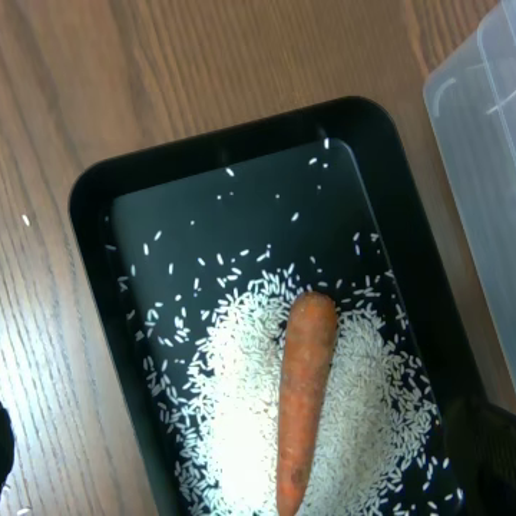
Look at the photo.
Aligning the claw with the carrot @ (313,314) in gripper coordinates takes 4.9 cm to the right and 7.0 cm down.
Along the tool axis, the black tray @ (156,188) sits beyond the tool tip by 20.0 cm.
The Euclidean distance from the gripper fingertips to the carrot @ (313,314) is 17.2 cm.
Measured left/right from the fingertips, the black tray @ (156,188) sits 4.1 cm to the left.
